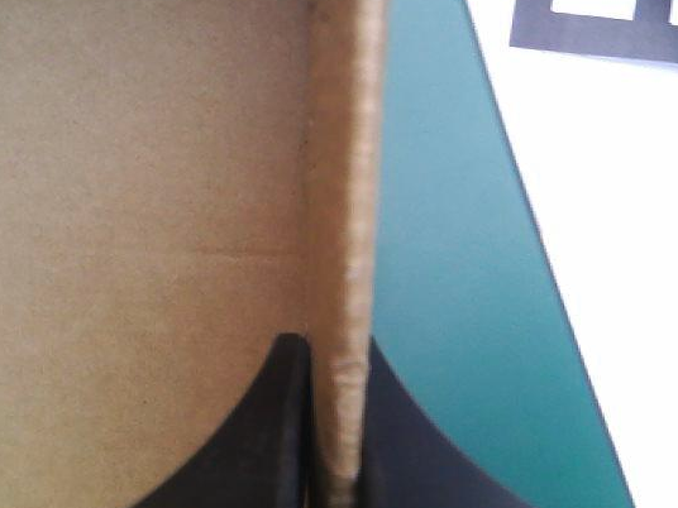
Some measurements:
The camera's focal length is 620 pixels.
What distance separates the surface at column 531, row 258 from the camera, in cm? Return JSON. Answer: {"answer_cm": 24}
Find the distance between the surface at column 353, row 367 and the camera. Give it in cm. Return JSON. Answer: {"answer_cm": 10}
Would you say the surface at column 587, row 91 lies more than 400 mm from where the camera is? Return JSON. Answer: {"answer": false}
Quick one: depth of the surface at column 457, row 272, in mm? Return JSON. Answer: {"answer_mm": 235}
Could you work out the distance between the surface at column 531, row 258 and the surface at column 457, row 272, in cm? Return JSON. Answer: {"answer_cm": 3}
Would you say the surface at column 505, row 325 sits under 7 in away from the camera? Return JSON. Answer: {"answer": false}
